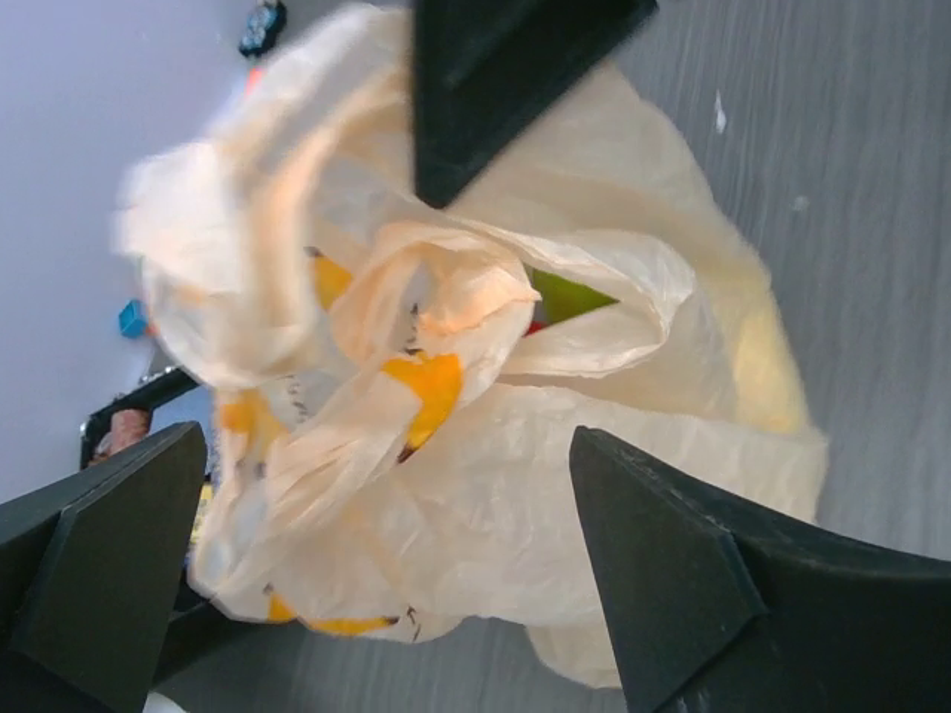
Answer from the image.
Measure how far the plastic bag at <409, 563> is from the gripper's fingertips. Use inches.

Roughly 2.9 inches.

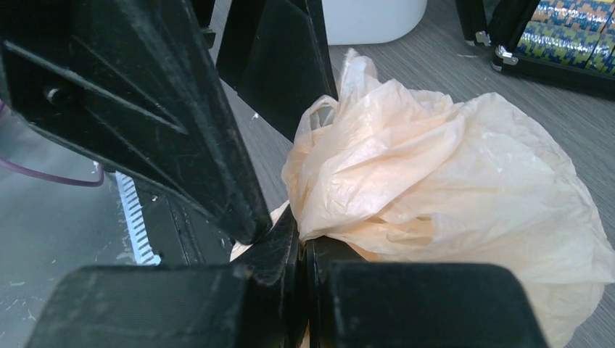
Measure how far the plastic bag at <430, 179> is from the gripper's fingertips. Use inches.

Roughly 2.4 inches.

